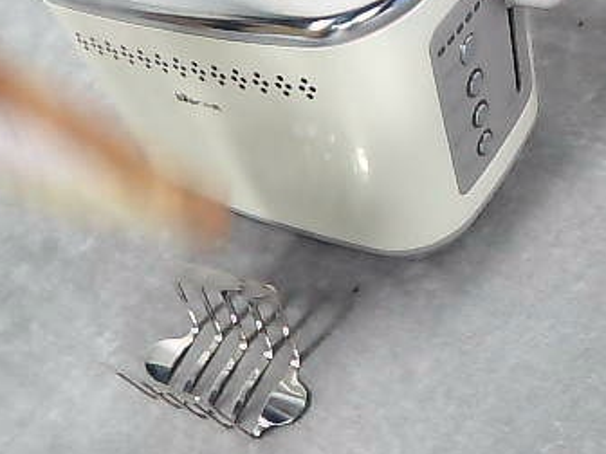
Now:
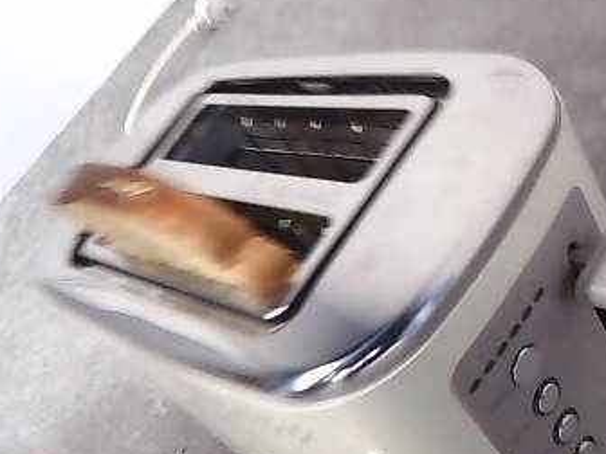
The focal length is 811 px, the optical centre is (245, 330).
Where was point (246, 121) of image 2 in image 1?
out of view
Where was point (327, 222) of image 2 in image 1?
out of view
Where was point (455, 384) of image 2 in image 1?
[431, 44]
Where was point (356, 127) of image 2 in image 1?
out of view
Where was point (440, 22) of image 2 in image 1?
out of view
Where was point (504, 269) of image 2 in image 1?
out of view
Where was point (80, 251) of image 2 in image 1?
out of view
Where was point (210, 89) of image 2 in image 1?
out of view
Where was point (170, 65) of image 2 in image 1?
out of view
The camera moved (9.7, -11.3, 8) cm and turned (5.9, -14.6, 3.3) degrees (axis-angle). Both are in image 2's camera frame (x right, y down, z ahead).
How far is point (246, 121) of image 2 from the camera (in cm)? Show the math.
In image 1: out of view, so can't triangulate
Estimated depth: about 37.5 cm
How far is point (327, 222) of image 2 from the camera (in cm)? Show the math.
In image 1: out of view, so can't triangulate
Estimated depth: about 28.6 cm
